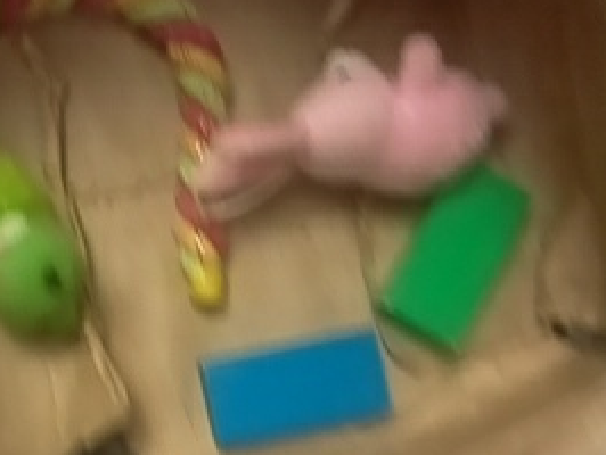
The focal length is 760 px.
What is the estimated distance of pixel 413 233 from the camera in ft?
0.96

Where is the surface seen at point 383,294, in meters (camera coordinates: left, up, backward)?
(-0.030, -0.024, -0.284)

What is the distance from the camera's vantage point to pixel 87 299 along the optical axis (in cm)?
26.5

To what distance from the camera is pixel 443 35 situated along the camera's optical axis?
298mm

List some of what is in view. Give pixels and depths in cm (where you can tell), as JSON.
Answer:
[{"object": "green animal", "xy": [1, 242], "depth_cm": 23.5}, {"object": "pink plush", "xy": [381, 126], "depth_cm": 25.9}, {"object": "rope ring", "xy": [187, 101]}]

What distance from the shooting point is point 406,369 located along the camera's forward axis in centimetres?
28.3

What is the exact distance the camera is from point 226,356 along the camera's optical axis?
0.27m

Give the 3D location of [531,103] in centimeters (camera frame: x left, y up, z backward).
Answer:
(-7.9, 4.3, -29.0)

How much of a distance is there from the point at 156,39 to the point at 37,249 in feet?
0.31

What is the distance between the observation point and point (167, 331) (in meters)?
0.27

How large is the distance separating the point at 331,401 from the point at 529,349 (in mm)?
73

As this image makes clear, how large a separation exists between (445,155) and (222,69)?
83 millimetres

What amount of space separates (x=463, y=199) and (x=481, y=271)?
27 millimetres

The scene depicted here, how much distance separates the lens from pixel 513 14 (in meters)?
0.29

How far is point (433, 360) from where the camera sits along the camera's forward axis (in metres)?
0.28
